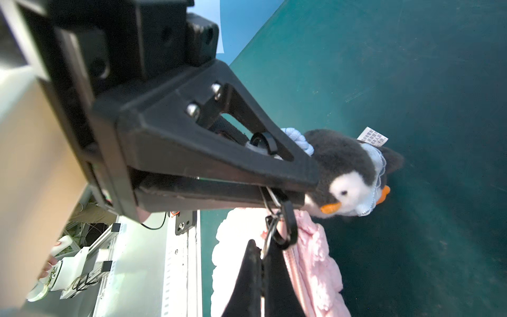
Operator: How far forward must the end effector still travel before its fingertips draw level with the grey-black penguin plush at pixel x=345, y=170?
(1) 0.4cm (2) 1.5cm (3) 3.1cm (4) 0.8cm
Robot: (3) 3.1cm
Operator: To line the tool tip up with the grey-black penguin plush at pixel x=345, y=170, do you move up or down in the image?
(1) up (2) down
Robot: (1) up
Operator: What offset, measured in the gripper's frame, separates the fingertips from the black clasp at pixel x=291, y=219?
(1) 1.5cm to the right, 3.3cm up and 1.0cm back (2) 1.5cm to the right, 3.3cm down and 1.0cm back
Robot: (1) 1.5cm to the right, 3.3cm up and 1.0cm back
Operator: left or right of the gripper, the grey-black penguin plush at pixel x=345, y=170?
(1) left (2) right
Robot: (2) right
